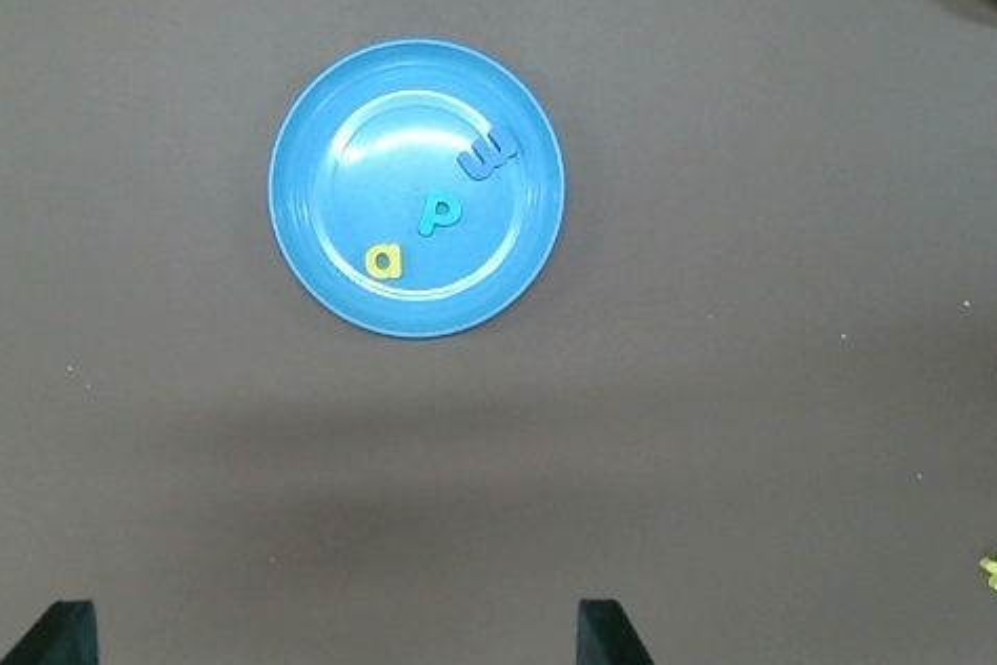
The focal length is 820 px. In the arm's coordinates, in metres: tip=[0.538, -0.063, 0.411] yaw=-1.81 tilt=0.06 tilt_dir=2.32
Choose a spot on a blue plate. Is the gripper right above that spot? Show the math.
Blue plate: pixel (415, 175)
Going straight down, the gripper lands at: (395, 320)
Gap right in the picture ≈ 0.015 m
Gap up in the picture ≈ 0.098 m
Picture right, in the arm's axes = (cos(yaw), sin(yaw)) = (cos(-1.81), sin(-1.81)) = (-0.237, -0.972)
Picture up, in the arm's axes = (-sin(yaw), cos(yaw)) = (0.972, -0.237)
Move = gap right · picture right + gap up · picture up = 0.015 · (-0.237, -0.972) + 0.098 · (0.972, -0.237) = (0.092, -0.038) m
Target = tip + move = (0.538, -0.063) + (0.092, -0.038) = (0.630, -0.101) m
Distance to move = √(0.092² + (-0.038)²) = 0.100 m
Lined up (within 0.02 m)? 0.100 ≥ 0.02, so no
